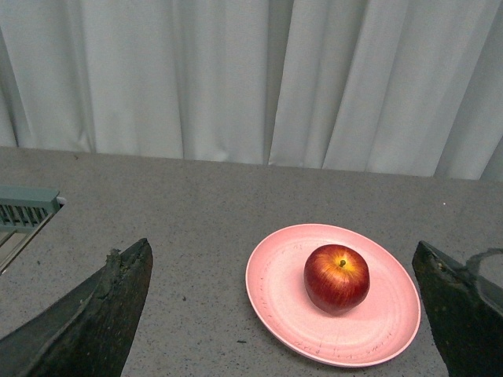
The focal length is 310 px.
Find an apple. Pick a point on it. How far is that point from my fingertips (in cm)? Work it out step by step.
Where the fingertips would meet: pixel (282, 250), depth ≈ 10.2 cm
Apple: pixel (338, 278), depth ≈ 36.4 cm
Ahead = object depth - fingertip depth = 36.4 - 10.2 = 26.2 cm
Right of the fingertips ≈ 9.1 cm
Down from the fingertips ≈ 8.1 cm
Straight-line distance = √(ahead² + right² + down²) = √(26.2² + 9.1² + 8.1²) = 28.9 cm
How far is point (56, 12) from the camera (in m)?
0.59
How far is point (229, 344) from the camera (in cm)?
36.2
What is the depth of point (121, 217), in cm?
54.7
